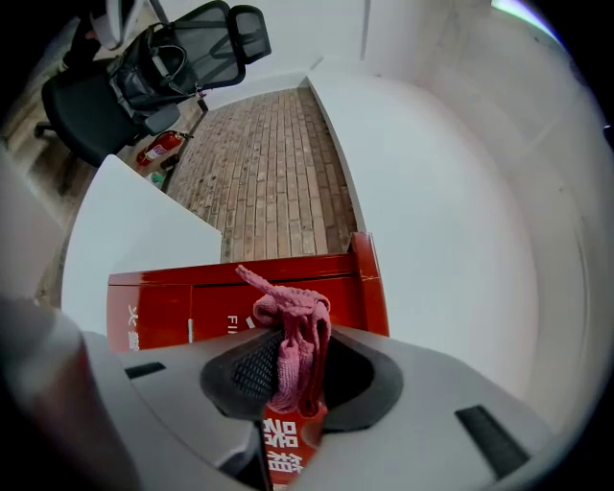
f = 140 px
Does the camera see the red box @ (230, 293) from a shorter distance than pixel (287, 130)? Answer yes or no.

Yes

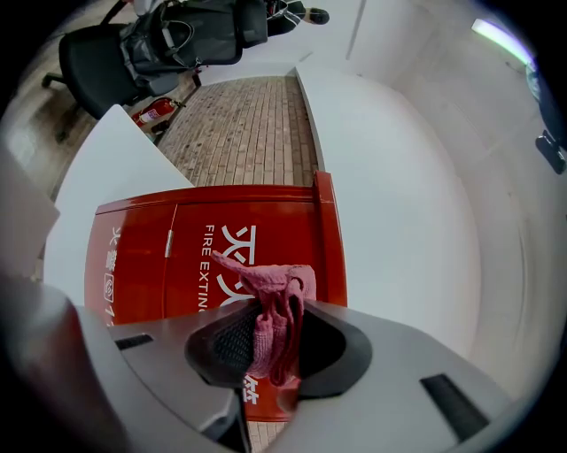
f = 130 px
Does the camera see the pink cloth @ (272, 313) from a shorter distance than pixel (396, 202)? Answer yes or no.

Yes

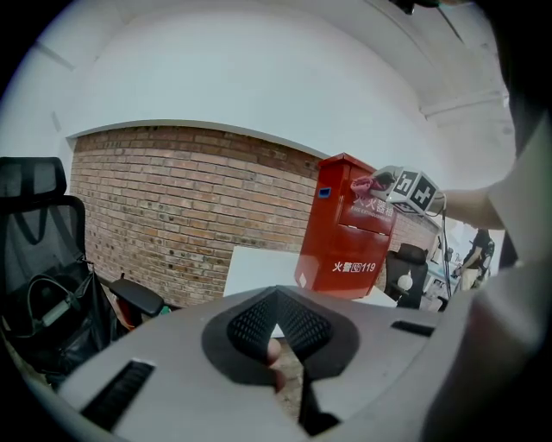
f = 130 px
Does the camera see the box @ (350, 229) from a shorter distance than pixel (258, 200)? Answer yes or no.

Yes

